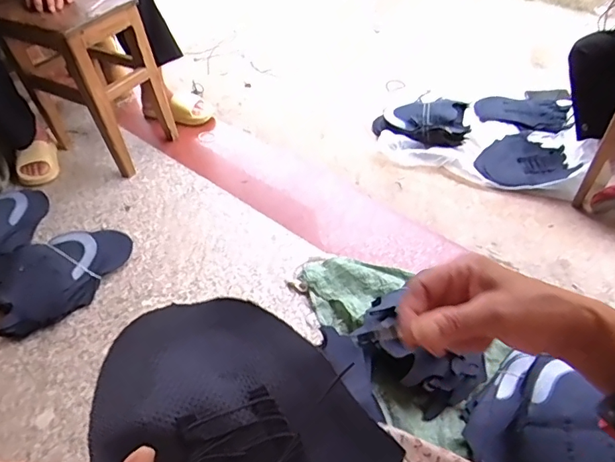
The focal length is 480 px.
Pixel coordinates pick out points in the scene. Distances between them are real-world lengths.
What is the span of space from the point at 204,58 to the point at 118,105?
41.3cm

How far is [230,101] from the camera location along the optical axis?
5.654 feet

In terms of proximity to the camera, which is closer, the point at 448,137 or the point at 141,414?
the point at 141,414

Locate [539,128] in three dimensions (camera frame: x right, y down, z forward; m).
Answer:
(0.776, -0.342, 1.545)

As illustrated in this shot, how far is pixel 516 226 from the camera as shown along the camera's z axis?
1243 mm

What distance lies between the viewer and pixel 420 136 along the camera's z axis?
1479mm

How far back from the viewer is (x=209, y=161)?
4.712 feet

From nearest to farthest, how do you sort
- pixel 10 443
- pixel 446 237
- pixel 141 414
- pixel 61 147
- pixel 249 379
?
pixel 141 414, pixel 249 379, pixel 10 443, pixel 446 237, pixel 61 147

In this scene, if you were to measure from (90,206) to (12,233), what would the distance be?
188 mm

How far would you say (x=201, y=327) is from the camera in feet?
1.217

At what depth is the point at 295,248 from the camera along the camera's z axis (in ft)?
3.788

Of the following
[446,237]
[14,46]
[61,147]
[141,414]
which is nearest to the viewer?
[141,414]

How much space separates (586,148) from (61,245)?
145.9 cm

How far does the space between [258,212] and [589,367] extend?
0.995 metres

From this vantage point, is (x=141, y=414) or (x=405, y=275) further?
(x=405, y=275)

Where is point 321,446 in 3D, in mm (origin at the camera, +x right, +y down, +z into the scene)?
(10, 146, 325)

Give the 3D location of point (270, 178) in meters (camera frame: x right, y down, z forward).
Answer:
(-0.103, -0.148, 1.353)

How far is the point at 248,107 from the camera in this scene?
5.527 feet

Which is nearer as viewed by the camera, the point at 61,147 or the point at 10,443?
the point at 10,443

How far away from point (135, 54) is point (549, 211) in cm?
120.6

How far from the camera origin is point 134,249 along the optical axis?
3.917 ft

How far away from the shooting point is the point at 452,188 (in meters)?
1.363

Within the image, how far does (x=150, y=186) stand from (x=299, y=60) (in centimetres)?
96.6
